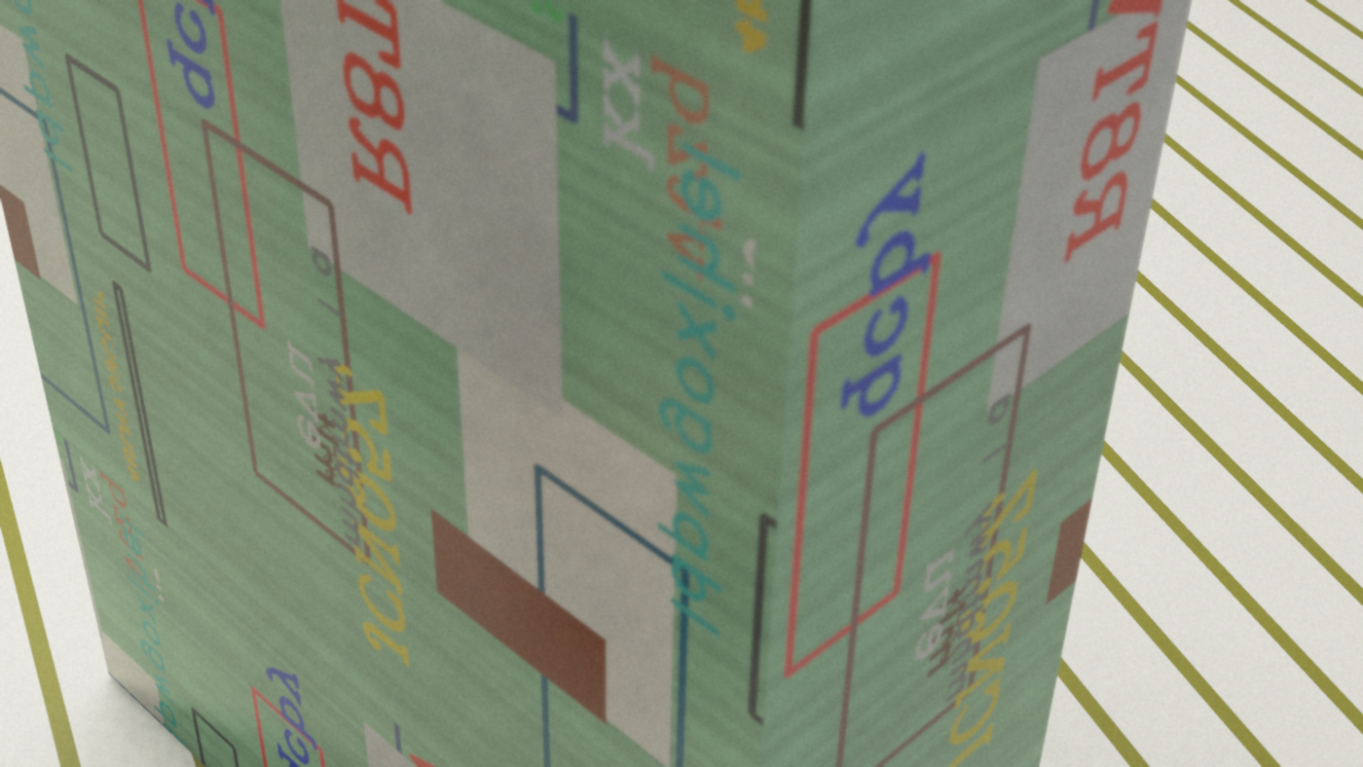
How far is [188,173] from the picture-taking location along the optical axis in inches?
9.57

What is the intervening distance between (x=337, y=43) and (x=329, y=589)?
90mm

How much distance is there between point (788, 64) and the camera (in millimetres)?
157

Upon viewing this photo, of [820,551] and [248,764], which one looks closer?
[820,551]

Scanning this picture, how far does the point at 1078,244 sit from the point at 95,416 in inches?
6.48

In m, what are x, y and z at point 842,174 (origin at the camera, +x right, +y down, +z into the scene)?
(0.014, -0.018, 0.166)

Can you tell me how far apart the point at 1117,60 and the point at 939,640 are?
0.232ft

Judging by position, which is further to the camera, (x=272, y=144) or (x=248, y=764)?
(x=248, y=764)

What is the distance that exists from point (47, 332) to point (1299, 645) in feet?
0.75

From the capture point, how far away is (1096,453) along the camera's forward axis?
0.23m

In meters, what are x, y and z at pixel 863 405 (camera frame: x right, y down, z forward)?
(0.017, 0.002, 0.187)

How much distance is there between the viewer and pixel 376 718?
27.5 cm

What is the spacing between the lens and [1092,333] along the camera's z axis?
0.22 m

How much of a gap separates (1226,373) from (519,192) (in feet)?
0.91

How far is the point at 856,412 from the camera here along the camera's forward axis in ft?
0.61

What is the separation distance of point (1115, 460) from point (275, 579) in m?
0.20

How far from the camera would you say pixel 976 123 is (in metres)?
0.18

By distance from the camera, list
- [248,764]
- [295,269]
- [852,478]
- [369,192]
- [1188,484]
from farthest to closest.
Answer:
[1188,484] > [248,764] > [295,269] > [369,192] > [852,478]

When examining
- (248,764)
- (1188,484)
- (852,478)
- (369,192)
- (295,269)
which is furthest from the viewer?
(1188,484)

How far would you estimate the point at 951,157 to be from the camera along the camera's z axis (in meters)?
0.18

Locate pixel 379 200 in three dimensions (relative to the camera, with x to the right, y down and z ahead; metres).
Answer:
(-0.033, -0.020, 0.213)

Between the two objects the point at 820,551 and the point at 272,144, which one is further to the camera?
the point at 272,144

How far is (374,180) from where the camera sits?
21.1cm
